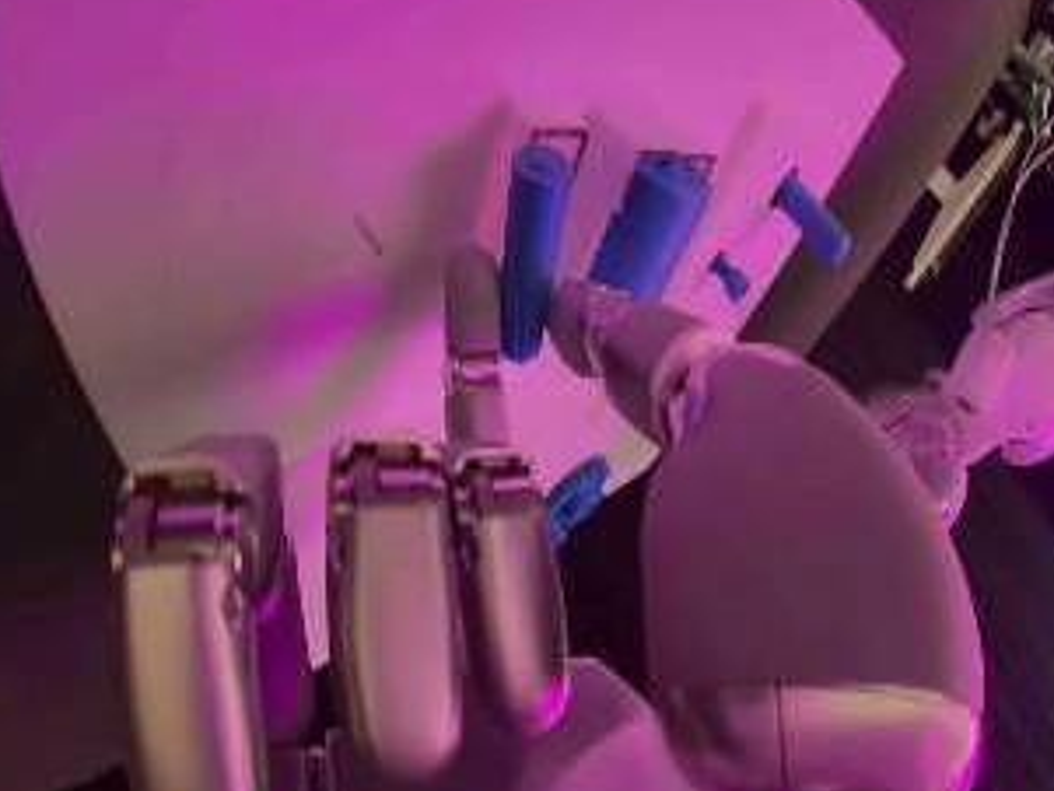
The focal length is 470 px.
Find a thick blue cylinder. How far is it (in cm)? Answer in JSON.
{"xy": [663, 204], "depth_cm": 13.3}
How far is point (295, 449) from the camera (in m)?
0.146
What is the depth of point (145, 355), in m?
0.088
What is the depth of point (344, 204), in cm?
10.4
